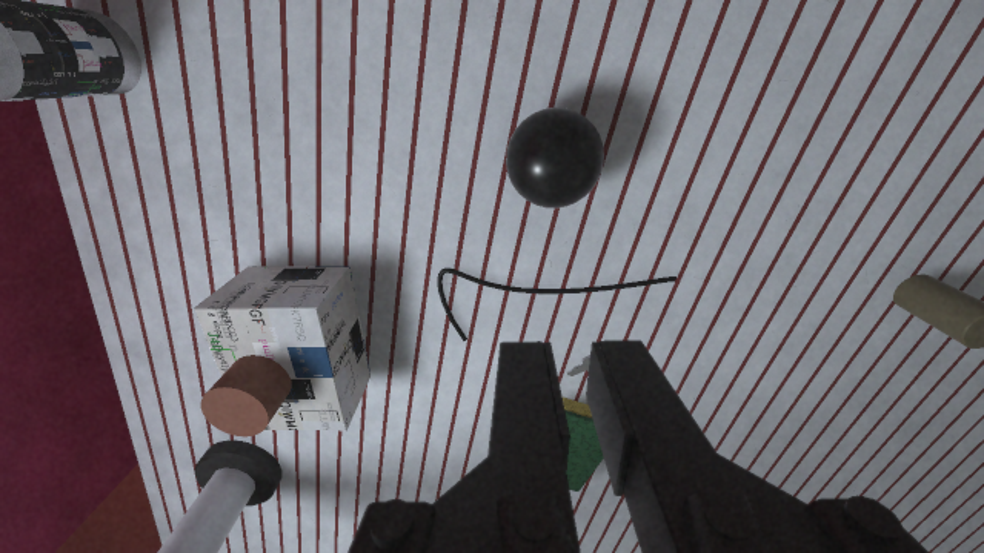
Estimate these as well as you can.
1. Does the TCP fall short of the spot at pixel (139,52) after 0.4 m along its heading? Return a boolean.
false
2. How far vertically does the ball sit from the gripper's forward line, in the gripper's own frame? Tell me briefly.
About 0.003 m up.
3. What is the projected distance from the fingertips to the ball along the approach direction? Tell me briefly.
0.195 m from the fingertips.
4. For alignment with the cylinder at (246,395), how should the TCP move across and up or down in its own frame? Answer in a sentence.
The move is 0.188 m to the left and 0.154 m down.
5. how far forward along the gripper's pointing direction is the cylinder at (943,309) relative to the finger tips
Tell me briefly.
Approximately 0.212 m.
